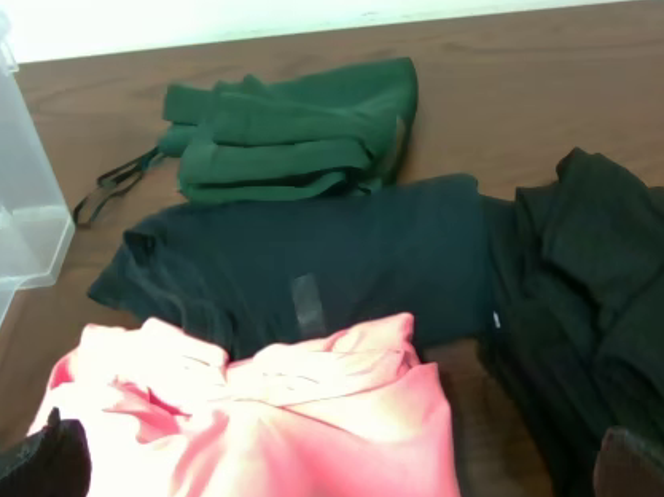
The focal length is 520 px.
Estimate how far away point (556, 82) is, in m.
0.46
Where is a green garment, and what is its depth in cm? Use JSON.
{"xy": [301, 137], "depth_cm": 30.0}
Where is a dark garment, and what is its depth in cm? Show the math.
Location: (261, 273)
Edge pixels: (93, 299), (487, 256)
Size in the image = √((487 - 93)² + (299 - 256)²) = 396 px
True size ≈ 21.7 cm
Depth = focal length × true size / size in the image = 520 × 21.7 / 396 = 28.5 cm
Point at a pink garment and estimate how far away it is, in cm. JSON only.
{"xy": [273, 462], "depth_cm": 19.0}
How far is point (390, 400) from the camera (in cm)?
21.1
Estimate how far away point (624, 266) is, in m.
0.22
